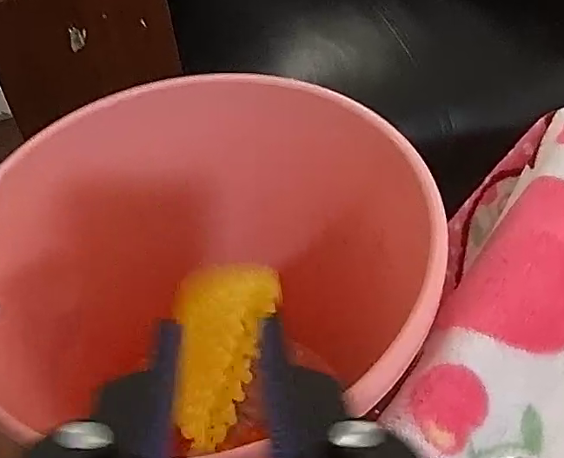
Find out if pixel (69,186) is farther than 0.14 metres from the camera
yes

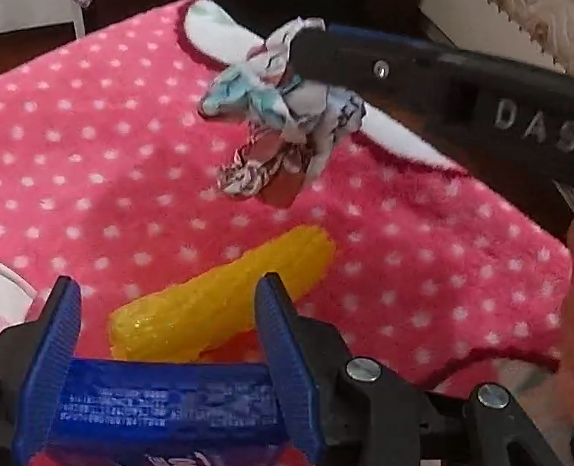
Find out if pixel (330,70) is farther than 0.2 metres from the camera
no

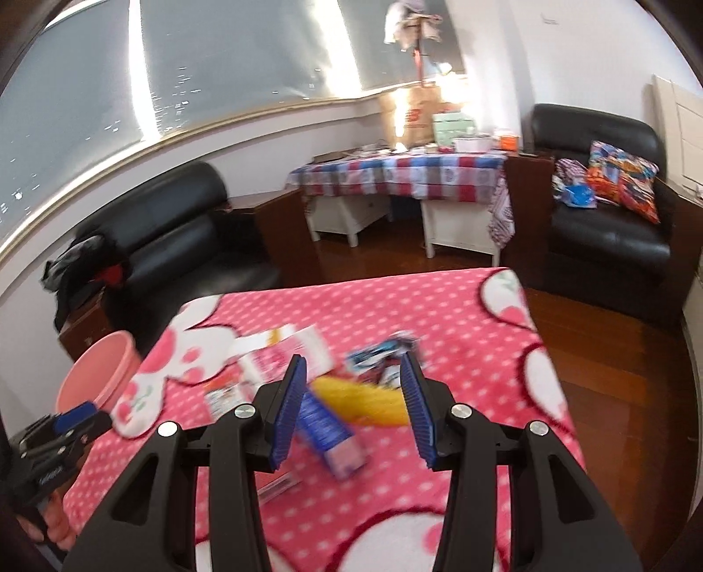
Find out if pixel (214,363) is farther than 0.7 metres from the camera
no

